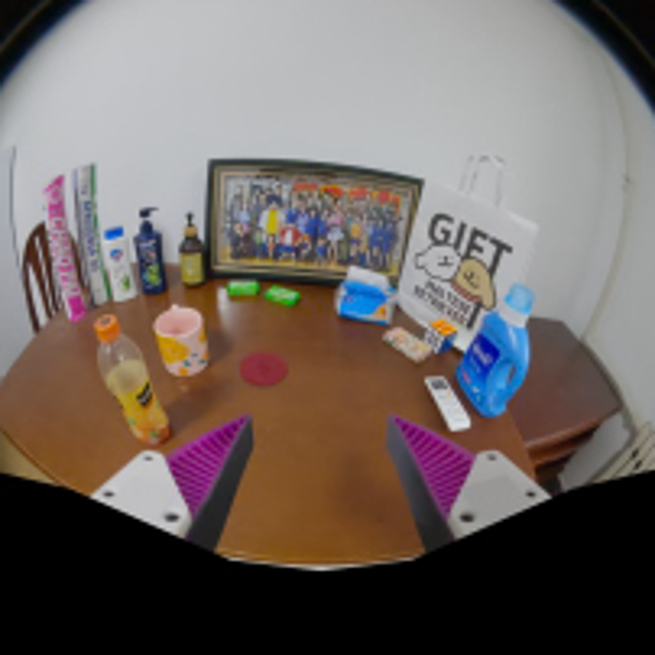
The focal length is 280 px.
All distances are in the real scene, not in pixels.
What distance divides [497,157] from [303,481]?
1056mm

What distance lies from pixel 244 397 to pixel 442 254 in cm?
53.8

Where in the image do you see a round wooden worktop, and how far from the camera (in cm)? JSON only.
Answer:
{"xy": [316, 406], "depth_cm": 47.4}

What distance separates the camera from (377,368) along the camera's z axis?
1.883 feet

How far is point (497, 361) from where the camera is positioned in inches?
17.54

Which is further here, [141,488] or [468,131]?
[468,131]

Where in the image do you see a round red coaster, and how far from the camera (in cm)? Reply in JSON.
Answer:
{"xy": [264, 368], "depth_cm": 53.5}

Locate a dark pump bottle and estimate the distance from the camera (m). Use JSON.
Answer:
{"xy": [150, 251], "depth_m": 0.613}

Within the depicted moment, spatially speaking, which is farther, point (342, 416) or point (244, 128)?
point (244, 128)

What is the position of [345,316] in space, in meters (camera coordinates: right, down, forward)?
(0.045, -0.029, 0.719)

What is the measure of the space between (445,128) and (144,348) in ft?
3.366

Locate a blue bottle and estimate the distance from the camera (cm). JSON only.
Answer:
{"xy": [497, 348], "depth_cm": 44.6}

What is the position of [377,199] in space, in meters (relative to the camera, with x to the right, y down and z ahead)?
(0.146, -0.365, 0.745)

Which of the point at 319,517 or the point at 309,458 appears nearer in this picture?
the point at 319,517

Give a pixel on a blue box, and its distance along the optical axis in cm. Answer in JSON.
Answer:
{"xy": [364, 293], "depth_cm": 69.0}

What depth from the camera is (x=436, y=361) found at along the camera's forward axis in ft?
1.988

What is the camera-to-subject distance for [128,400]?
0.952 feet

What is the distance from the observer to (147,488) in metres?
0.068

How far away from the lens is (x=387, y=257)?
0.824 m

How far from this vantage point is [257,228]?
2.480 feet

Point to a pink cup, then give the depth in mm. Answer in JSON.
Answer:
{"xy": [183, 342], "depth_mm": 436}

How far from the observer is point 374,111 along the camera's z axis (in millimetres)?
638

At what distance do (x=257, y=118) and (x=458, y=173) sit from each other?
64.8 cm
